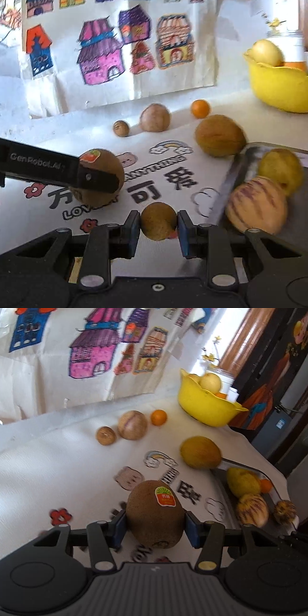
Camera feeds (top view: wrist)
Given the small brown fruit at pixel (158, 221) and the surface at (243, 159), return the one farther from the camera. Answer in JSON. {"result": "surface at (243, 159)"}
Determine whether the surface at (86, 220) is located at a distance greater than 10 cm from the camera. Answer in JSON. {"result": true}
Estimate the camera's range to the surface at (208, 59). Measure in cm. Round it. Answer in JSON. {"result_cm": 43}
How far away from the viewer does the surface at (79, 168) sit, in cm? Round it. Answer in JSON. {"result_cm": 15}
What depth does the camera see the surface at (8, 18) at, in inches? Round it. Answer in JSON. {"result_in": 10}
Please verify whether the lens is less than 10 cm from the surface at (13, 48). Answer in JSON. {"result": false}
